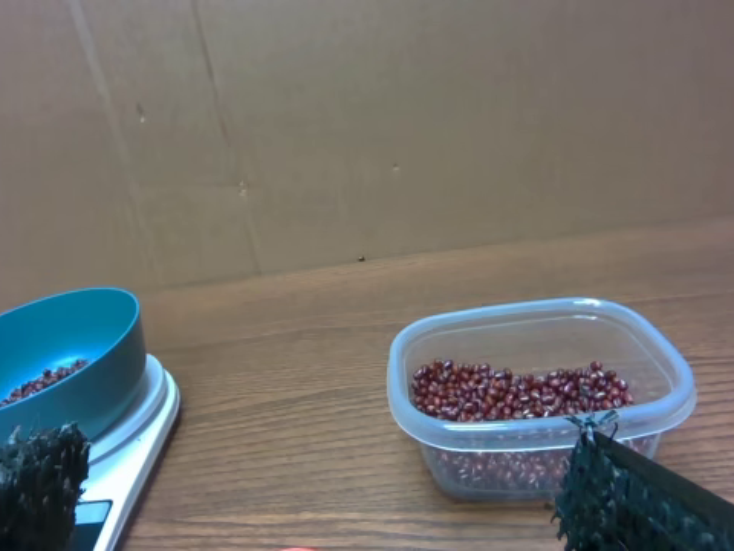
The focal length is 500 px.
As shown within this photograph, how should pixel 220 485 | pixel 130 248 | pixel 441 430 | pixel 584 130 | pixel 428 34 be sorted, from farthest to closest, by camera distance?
pixel 130 248, pixel 584 130, pixel 428 34, pixel 220 485, pixel 441 430

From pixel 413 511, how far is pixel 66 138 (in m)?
0.586

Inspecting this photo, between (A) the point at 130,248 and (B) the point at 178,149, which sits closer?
(B) the point at 178,149

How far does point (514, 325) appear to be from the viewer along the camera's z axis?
0.347m

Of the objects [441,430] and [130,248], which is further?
[130,248]

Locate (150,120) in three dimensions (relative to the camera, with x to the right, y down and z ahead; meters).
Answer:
(-0.262, -0.188, 0.579)

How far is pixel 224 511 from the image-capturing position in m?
0.316

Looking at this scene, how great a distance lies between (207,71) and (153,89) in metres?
0.070

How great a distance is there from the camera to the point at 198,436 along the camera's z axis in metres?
0.384

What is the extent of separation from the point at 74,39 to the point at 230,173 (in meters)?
0.230

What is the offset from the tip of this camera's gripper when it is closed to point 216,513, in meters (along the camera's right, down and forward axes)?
(-0.091, 0.121, 0.222)

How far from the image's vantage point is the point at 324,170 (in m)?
0.600

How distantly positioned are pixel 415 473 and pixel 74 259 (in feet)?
1.871

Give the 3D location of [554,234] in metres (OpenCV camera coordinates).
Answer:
(0.228, -0.050, 0.626)

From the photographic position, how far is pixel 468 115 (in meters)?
0.570

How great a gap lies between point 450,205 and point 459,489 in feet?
1.266

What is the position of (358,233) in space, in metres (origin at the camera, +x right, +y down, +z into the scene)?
(-0.012, -0.053, 0.632)

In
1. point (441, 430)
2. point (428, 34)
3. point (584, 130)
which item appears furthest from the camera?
point (584, 130)

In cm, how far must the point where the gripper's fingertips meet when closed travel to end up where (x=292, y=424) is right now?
30.3

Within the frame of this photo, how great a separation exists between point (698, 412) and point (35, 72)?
72.7 cm

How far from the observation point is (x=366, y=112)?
57.1cm

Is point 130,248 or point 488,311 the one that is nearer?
point 488,311

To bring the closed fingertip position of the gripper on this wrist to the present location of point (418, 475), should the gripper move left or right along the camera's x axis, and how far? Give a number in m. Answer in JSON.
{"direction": "right", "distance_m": 0.040}

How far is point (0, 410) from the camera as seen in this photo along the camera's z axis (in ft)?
0.899

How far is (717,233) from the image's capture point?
0.563 meters

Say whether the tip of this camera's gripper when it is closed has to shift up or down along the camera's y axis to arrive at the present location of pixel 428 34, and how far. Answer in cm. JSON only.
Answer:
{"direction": "up", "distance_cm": 29.3}

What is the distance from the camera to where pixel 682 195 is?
0.601 metres
